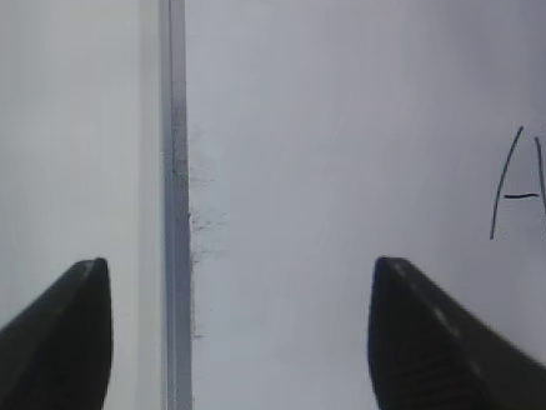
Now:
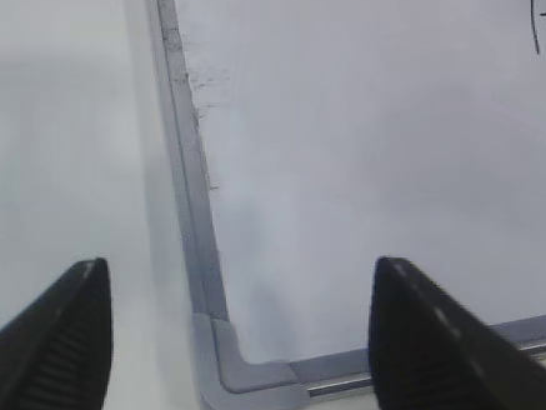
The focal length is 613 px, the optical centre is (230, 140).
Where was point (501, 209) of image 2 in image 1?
hidden
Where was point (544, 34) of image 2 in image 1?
[502, 218]
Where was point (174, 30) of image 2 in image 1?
[183, 163]
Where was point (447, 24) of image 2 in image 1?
[424, 194]
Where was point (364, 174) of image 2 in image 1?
[322, 340]
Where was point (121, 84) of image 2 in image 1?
[129, 214]
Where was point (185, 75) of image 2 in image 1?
[187, 215]
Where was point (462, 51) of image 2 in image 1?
[430, 226]
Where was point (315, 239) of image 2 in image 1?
[271, 396]
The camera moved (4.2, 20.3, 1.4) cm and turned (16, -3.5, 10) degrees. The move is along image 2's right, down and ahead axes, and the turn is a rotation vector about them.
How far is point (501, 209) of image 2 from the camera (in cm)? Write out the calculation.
Match in image 1: hidden, so can't triangulate
Depth by eye ≈ 32.4 cm
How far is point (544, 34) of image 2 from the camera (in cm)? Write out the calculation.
Match in image 1: (502, 218)
Lens distortion: small
Without the rotation = (502, 218) rotated by (-16, 3.5, -10) degrees = (595, 349)
Parallax in y = 349 − 34 = 315 px
Pixels from centre = 349 − 140 = 209 px
Depth = (focal length × move down − pixels from centre × move ahead) / parallax = (613 × 20.3 − 209 × 1.4) / 315 = (12443.9 − 292.6) / 315 = 12151.3 / 315 = 38.6 cm
